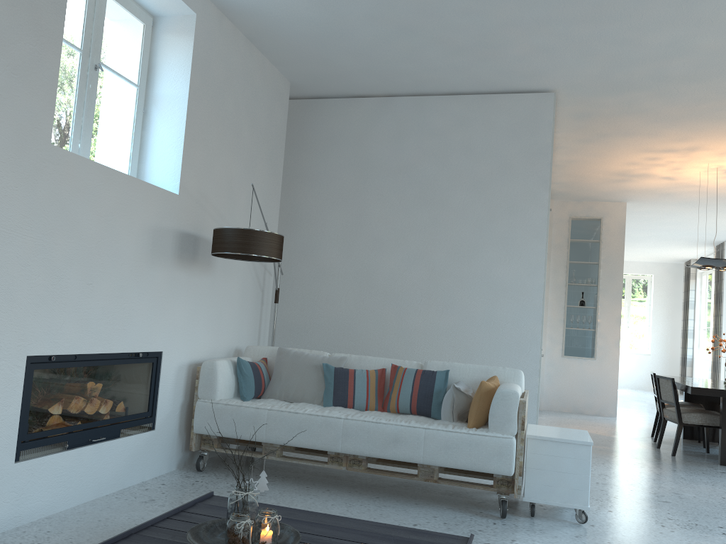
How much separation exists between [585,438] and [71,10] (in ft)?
12.8

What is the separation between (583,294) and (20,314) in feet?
27.2

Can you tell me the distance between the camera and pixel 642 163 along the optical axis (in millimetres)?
7461

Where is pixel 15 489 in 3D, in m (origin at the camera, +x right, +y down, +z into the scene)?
(-1.63, 0.98, 2.95)

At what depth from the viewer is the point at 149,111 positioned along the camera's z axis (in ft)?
13.9

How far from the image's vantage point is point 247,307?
515cm

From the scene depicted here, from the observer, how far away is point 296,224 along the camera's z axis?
19.6ft

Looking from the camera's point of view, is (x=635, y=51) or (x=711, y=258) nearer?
(x=635, y=51)

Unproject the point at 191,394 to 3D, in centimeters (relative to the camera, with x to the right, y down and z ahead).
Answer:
(-120, 80, 439)

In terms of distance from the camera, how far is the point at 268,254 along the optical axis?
4.05 m

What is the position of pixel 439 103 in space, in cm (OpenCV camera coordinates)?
(70, -161, 571)

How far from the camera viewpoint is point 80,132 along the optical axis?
12.0 ft

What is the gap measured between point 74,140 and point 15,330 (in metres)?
1.27

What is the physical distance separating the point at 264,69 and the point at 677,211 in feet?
24.4

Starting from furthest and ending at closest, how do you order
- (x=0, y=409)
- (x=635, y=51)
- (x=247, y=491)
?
1. (x=635, y=51)
2. (x=0, y=409)
3. (x=247, y=491)

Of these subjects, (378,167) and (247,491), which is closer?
(247,491)

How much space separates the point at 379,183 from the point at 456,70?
120 cm

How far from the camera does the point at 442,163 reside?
18.5ft

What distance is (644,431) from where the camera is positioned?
317 inches

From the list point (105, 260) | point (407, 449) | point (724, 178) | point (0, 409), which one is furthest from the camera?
point (724, 178)

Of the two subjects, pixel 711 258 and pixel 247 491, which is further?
pixel 711 258

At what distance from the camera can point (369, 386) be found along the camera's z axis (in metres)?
4.40

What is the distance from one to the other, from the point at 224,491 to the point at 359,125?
3.53 metres
